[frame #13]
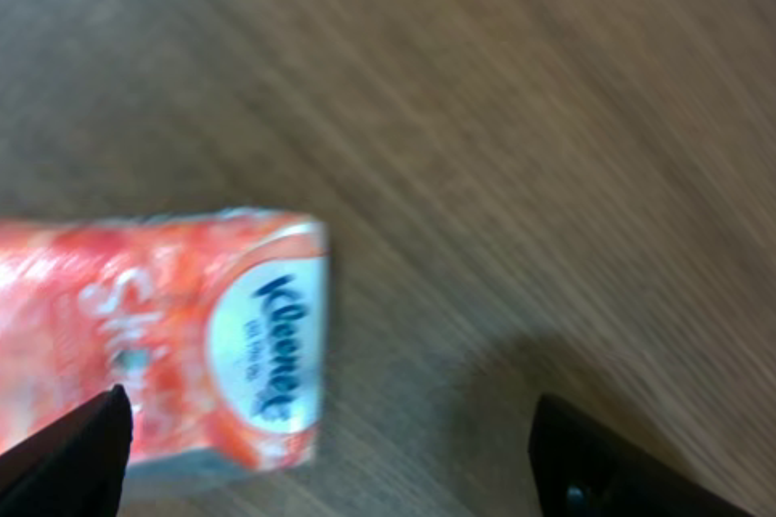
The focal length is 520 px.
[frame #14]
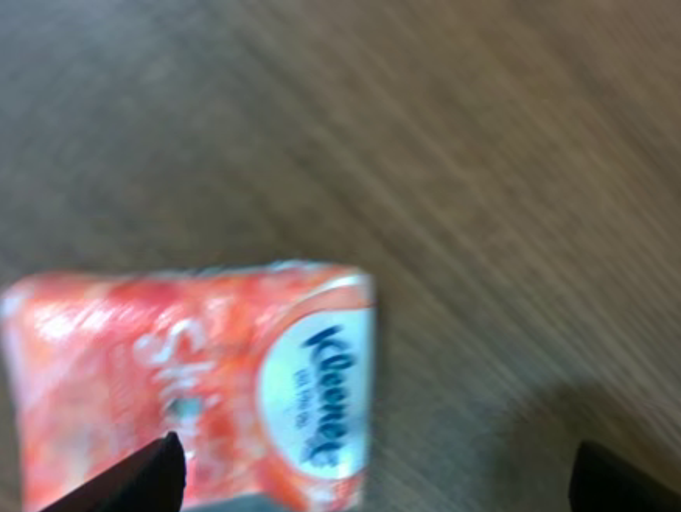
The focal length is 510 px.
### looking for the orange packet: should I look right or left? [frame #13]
left

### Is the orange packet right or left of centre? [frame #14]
left

